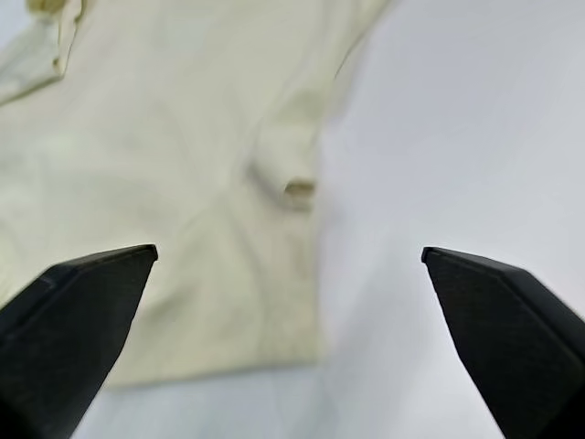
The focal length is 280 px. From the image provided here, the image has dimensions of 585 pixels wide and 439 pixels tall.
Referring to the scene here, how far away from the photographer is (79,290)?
2.55 inches

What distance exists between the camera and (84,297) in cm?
6.6

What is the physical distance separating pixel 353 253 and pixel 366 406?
0.08m

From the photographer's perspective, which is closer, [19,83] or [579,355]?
[579,355]

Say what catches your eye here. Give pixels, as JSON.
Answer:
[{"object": "small pucker", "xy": [296, 191]}]

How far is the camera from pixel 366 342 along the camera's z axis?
0.481 ft

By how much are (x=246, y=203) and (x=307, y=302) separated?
0.07 meters

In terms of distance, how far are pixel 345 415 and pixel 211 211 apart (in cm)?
14.0

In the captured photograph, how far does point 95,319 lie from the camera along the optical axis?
0.230 ft

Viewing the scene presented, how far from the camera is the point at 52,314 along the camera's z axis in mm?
57

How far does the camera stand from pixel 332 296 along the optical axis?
0.16 meters

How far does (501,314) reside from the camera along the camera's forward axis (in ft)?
0.21

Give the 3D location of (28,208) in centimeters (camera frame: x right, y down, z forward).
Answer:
(-21.7, -2.1, 22.7)

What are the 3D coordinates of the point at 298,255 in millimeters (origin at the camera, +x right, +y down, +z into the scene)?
(4, 13, 165)

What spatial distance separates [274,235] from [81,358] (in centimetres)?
11.6

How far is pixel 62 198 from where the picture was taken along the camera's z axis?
0.22 metres

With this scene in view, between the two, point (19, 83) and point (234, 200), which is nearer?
point (234, 200)
